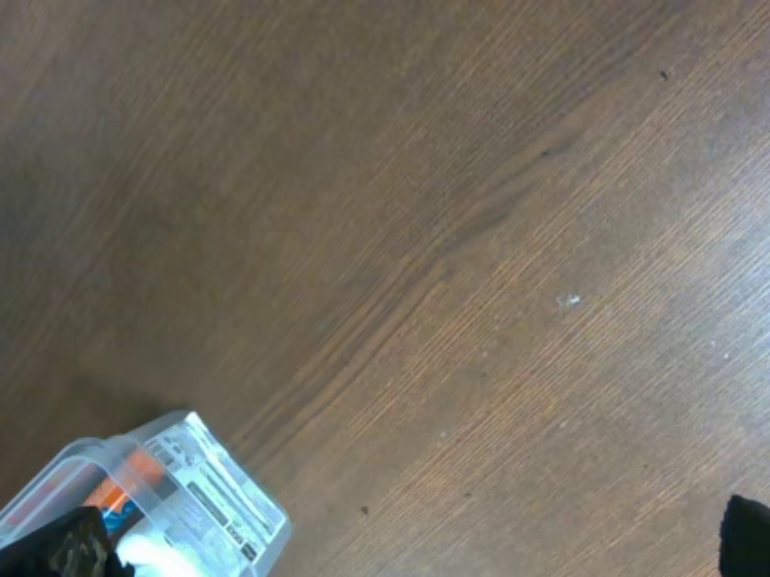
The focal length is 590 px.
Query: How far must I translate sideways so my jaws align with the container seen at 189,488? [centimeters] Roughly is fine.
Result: Left: 12 cm
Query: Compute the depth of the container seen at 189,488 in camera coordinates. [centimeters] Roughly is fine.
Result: 34 cm
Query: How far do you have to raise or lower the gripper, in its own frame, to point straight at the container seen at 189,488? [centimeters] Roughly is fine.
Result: Down: 15 cm
